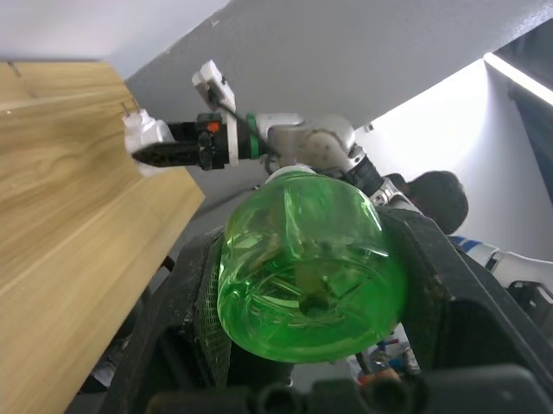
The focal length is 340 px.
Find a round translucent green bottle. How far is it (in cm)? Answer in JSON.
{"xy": [314, 284], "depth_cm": 7.6}
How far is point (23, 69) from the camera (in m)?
0.38
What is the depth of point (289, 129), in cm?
38.3
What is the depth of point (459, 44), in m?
0.78
